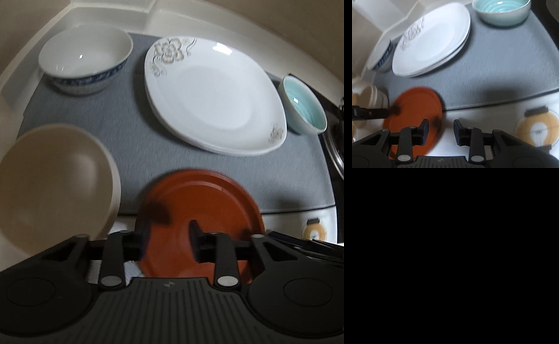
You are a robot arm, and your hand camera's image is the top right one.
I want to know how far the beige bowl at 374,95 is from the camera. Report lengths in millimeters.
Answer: 246 mm
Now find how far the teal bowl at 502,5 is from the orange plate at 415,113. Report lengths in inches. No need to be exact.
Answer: 11 in
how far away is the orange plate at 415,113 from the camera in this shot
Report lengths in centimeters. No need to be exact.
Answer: 19 cm
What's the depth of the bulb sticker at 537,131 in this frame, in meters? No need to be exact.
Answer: 0.12 m
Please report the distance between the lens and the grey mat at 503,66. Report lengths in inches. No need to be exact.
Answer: 7 in
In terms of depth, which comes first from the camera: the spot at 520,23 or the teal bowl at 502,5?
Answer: the spot at 520,23
